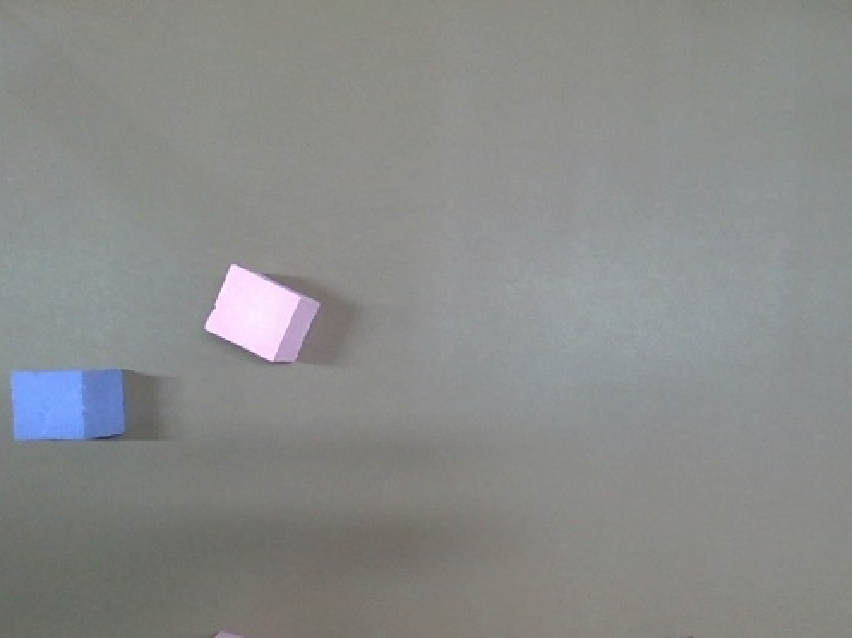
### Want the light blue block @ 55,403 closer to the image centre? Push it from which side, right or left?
left

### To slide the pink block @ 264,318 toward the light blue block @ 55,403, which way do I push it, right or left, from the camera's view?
left

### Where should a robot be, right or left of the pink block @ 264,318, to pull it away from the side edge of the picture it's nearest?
right

